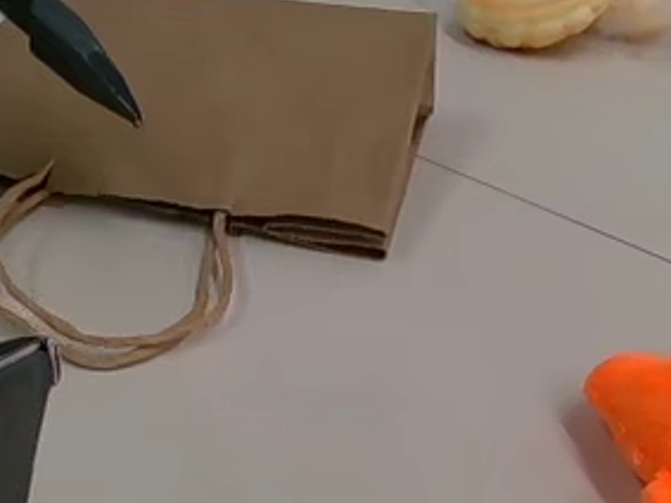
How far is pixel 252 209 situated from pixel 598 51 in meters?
0.35

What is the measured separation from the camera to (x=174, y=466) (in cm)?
25.8

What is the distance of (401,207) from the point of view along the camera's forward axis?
0.41 meters

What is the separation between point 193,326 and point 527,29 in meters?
0.36

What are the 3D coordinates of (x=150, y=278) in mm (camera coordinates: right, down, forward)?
(-67, 10, 341)

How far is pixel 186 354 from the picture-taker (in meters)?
0.30

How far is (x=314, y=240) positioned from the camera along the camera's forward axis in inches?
14.43

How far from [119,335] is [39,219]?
8.4cm

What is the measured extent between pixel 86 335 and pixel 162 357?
25 mm

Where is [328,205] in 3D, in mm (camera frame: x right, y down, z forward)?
(-3, -18, 368)

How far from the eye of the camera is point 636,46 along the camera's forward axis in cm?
63.4

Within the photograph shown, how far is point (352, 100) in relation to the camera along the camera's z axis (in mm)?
416

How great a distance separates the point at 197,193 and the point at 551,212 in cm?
15.7

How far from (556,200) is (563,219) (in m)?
0.02

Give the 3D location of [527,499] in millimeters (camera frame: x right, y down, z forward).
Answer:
(53, 68, 254)

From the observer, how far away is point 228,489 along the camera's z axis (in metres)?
0.25

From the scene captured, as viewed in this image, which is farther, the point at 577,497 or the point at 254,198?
the point at 254,198

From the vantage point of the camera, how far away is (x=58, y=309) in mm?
321

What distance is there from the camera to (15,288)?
1.050 ft
